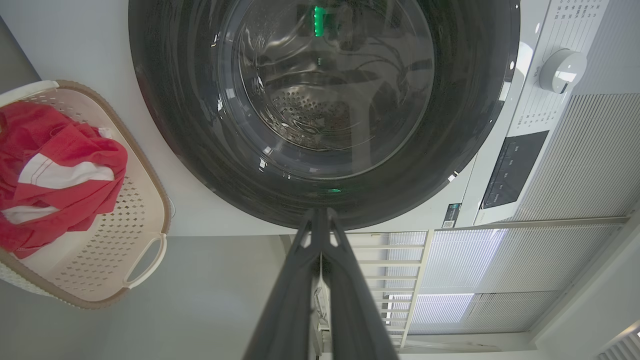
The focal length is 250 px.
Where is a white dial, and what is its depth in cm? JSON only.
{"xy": [565, 65], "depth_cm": 29.9}
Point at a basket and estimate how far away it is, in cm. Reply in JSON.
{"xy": [76, 271], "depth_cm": 35.7}
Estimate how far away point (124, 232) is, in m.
0.429
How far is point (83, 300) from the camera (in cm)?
30.8
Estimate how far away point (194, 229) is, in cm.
52.4
